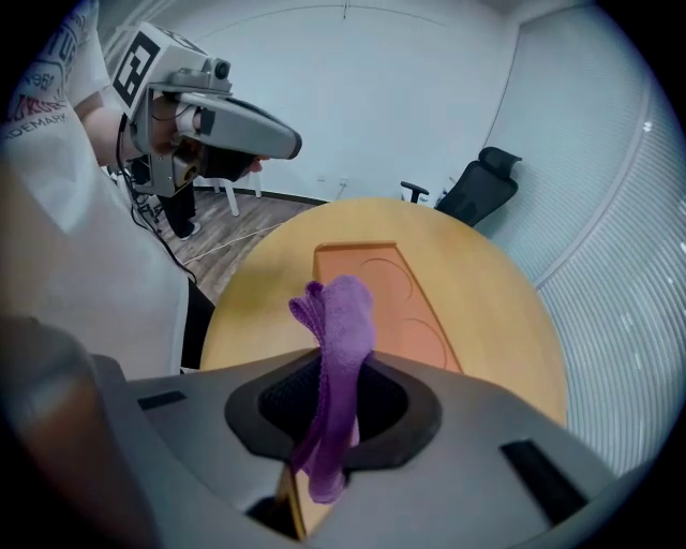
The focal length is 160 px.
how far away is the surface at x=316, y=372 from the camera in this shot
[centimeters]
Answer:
Approx. 8.6 cm.
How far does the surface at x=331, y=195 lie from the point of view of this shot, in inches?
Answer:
Approx. 75.3 in.
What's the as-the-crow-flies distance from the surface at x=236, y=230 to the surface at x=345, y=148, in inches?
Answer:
Approx. 56.7 in.
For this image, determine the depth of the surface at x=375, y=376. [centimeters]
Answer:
Approx. 7.3 cm.
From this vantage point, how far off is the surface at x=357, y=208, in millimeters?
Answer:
Approx. 501 mm.
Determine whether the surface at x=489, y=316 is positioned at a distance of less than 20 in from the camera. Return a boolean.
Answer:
True
